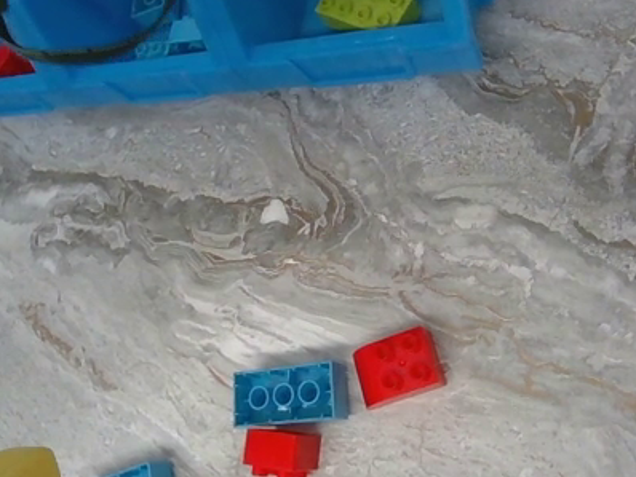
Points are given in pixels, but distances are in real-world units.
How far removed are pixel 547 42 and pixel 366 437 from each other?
256mm

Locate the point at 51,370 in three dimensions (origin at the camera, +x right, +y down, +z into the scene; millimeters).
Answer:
(-194, 97, 463)

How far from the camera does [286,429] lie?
366 mm

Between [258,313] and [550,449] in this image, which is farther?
[258,313]

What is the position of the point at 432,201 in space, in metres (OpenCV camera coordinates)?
(0.069, -0.022, 0.371)

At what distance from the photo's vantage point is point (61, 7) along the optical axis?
45.3cm

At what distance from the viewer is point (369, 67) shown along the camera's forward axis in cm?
37.3

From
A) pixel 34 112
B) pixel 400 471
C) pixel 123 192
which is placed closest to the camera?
pixel 400 471

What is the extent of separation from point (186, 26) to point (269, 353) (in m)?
0.244

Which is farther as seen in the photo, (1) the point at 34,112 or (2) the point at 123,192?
(1) the point at 34,112

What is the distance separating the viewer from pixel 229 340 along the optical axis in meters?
0.405

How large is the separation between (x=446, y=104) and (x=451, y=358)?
15.6cm

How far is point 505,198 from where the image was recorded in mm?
352

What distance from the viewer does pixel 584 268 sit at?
1.058ft

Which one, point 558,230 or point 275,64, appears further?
point 275,64

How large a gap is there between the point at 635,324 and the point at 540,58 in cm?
16.6

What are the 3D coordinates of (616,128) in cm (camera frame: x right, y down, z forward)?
(16.5, -6.1, 33.6)

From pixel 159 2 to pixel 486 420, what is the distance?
39.4 cm

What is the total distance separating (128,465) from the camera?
0.411m

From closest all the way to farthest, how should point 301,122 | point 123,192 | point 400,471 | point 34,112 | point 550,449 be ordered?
point 550,449 < point 400,471 < point 301,122 < point 123,192 < point 34,112

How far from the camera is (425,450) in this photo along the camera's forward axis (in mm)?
331

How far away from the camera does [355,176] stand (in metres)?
0.399
